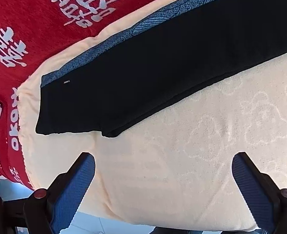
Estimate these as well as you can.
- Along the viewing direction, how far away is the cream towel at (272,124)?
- About 24.7 centimeters.
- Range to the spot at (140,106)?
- About 38.2 centimeters.
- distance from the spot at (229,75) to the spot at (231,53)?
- About 3.8 centimeters.
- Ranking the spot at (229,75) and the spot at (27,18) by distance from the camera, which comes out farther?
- The spot at (27,18).
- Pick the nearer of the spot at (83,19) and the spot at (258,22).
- The spot at (258,22).
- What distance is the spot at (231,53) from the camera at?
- About 27.5 centimeters.
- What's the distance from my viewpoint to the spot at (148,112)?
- About 37.4 centimeters.
